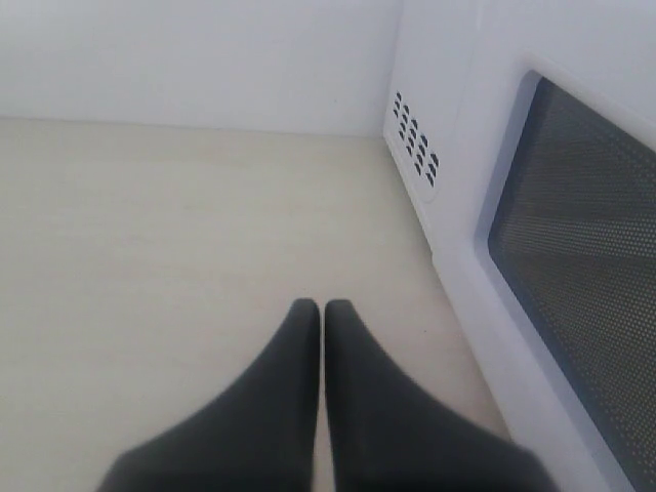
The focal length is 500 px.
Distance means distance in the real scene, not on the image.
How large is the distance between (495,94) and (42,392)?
34.8cm

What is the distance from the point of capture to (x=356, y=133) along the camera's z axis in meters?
0.684

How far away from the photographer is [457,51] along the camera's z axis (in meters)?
0.402

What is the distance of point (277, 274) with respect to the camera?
433mm

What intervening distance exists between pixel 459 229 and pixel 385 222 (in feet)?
0.411

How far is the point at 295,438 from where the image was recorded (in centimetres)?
6.0

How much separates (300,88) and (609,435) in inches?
20.23

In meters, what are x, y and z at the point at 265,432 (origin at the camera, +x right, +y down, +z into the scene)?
(-0.007, 0.025, 0.062)

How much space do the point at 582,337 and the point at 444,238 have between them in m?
0.177

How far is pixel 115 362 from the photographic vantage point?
0.341 metres

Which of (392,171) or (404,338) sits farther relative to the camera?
(392,171)

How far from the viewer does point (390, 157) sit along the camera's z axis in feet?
2.140

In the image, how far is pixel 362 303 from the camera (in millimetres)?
408

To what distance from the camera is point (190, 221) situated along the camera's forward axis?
49.1 centimetres

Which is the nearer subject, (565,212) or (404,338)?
(565,212)

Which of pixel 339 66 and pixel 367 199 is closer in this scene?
pixel 367 199

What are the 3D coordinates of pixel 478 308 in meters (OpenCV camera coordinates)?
(0.108, 0.060, 0.360)
